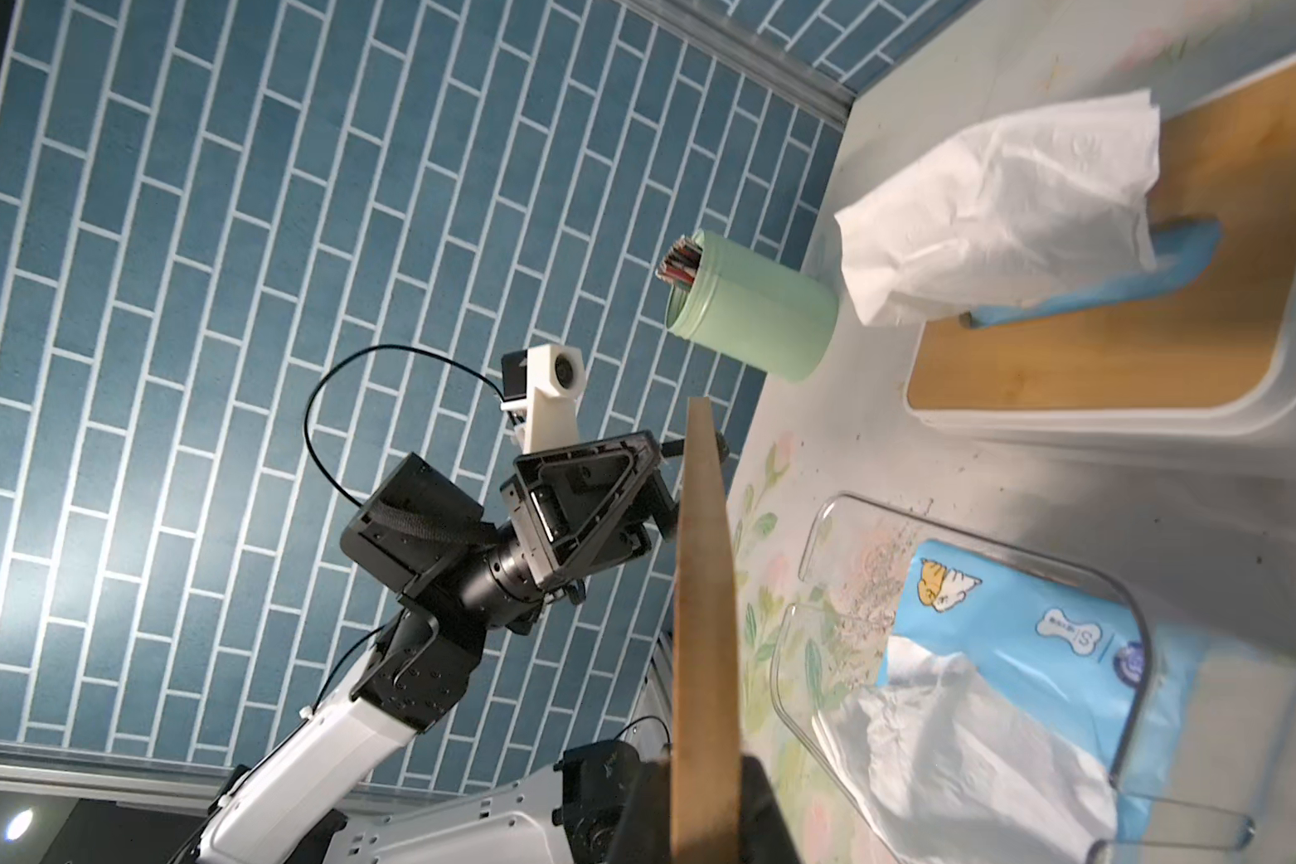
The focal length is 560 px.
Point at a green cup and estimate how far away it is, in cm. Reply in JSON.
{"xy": [754, 310], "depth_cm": 55.4}
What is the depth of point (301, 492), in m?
0.661
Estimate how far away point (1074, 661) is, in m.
0.201
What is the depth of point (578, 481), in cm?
30.3
